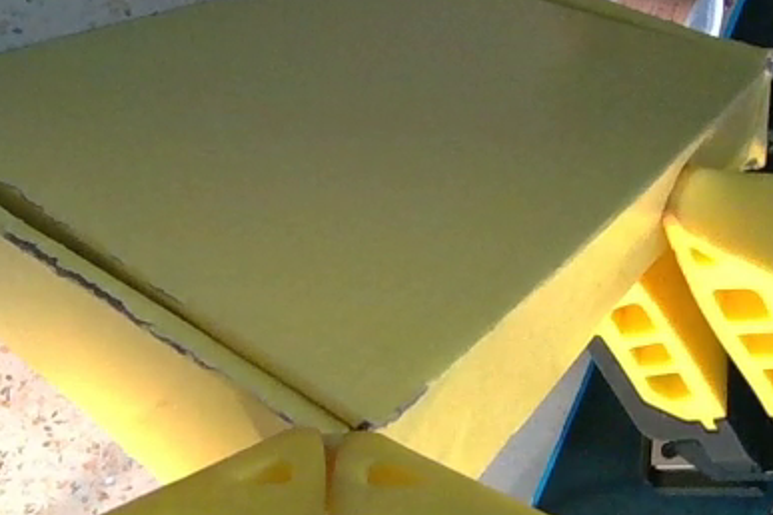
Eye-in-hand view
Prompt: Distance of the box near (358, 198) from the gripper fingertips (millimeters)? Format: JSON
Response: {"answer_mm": 53}

